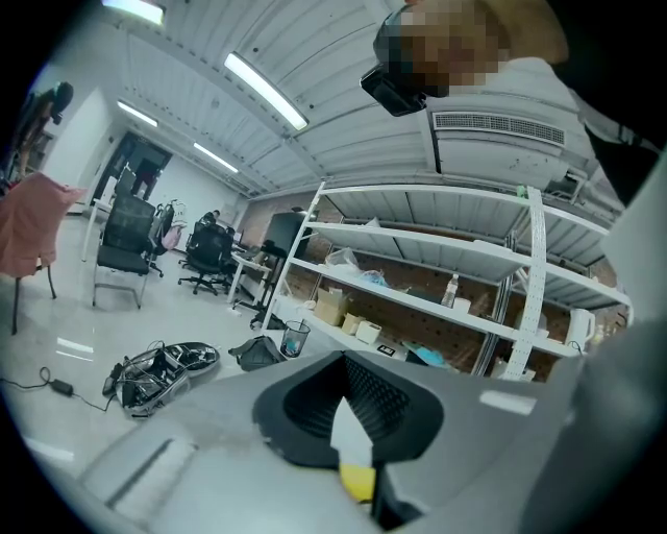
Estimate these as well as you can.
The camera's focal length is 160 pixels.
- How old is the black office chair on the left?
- Can't tell from a photo.
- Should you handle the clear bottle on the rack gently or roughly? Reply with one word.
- Gently
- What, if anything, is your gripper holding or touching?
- It seems to be touching a pointed item with a white tip and a yellow base, though it's unclear whether that is part of the gripper itself.
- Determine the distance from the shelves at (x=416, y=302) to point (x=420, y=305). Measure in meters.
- 0.03m
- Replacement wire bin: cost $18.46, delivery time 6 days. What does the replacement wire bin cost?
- It costs $18.46.
